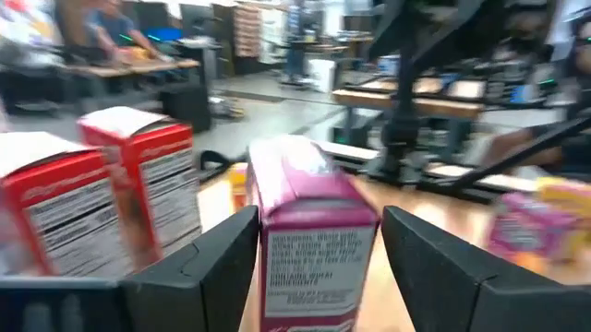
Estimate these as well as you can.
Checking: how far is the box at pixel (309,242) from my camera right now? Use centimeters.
Around 9 cm.
